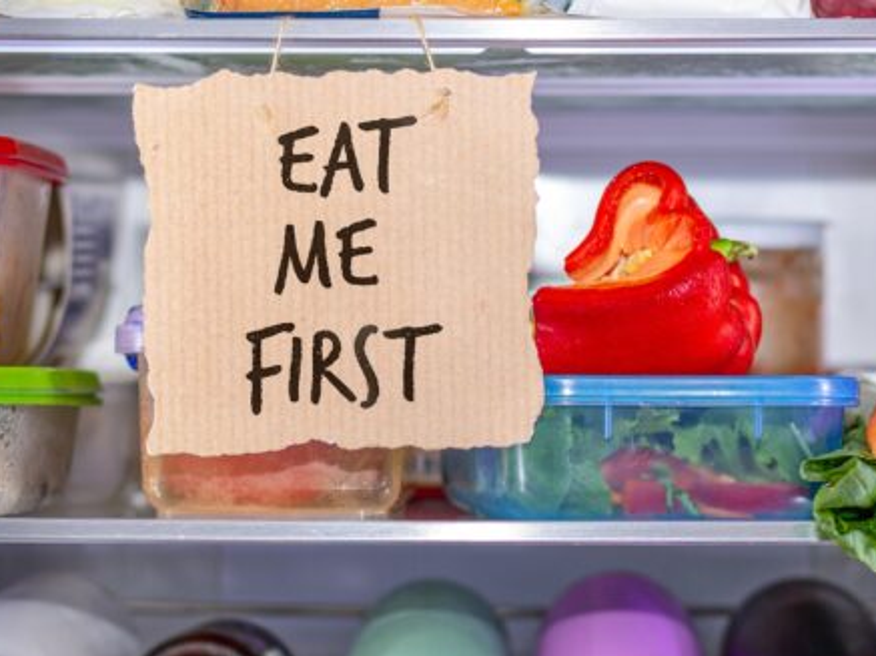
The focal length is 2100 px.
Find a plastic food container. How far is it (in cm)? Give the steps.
Position in the image: (660, 450)
Edges: (448, 474), (840, 426)
Span in the image = sqrt((840 - 448)^2 + (474 - 426)^2) = 395 px
Real span: about 17.5 cm
Distance = focal length * real span / span in the image = 2100 * 17.5 / 395 = 93.0 cm
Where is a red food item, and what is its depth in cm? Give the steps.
Position in the image: (650, 289)
Edges: (536, 342), (744, 245)
Span in the image = sqrt((744 - 536)^2 + (342 - 245)^2) = 230 px
Real span: about 10.3 cm
Distance = focal length * real span / span in the image = 2100 * 10.3 / 230 = 94.0 cm
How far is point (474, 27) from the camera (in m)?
0.92
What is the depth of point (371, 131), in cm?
89.2
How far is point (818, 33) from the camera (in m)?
0.91
